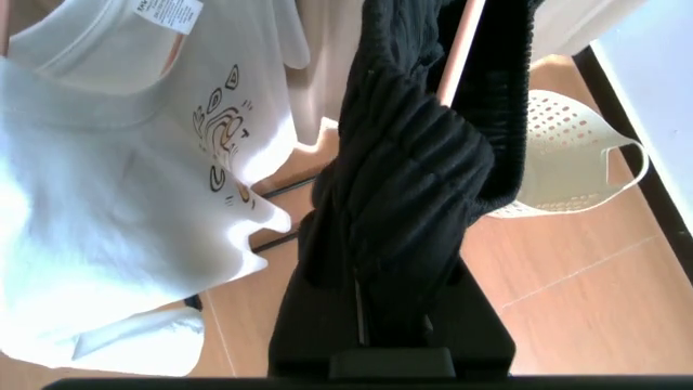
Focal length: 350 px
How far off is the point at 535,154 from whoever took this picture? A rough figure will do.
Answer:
Its depth is about 50 in.
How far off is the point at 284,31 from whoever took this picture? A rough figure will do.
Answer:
Its depth is about 21 in.
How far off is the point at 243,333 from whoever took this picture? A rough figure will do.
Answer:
Its depth is about 44 in.
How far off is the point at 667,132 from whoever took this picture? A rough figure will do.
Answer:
Its depth is about 46 in.
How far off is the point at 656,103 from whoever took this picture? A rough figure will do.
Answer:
Its depth is about 46 in.
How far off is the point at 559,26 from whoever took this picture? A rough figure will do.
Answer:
Its depth is about 44 in.
